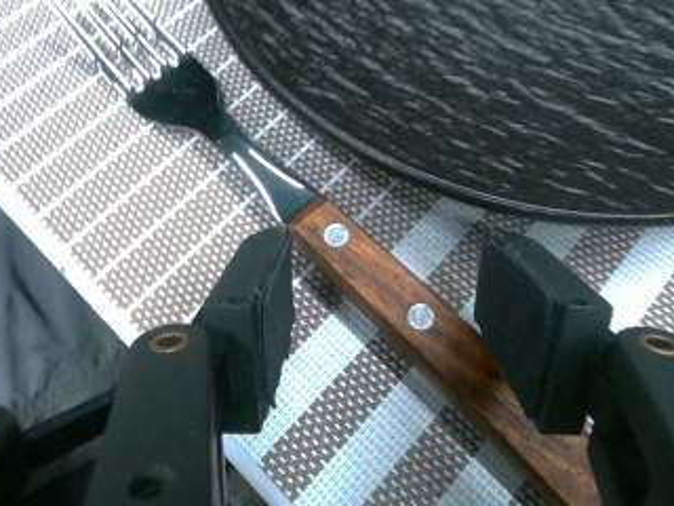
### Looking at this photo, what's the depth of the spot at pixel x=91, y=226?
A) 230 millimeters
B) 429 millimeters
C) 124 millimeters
C)

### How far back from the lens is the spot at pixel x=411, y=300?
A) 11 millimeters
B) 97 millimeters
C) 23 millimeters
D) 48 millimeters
B)

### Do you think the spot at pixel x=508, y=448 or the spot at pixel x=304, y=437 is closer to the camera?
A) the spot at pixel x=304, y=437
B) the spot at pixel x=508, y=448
B)

